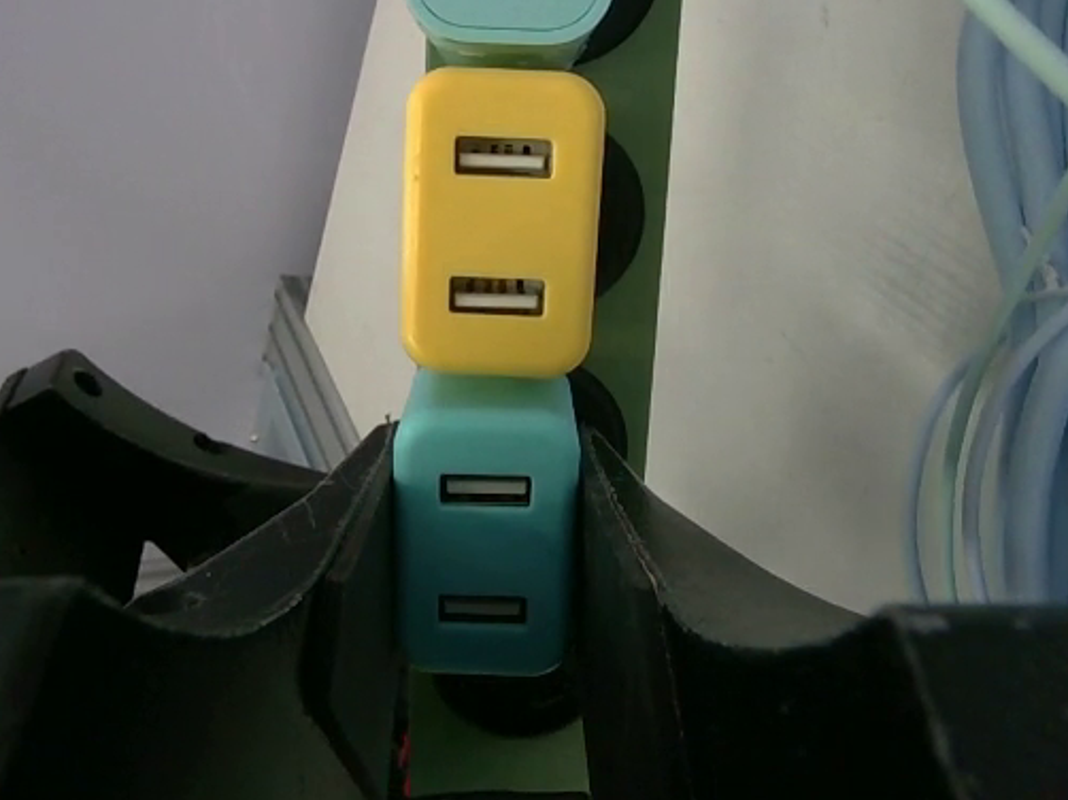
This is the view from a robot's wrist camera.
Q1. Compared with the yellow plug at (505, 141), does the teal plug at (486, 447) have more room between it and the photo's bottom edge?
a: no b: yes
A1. a

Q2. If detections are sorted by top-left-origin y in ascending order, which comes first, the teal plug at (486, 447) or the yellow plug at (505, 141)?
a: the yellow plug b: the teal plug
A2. a

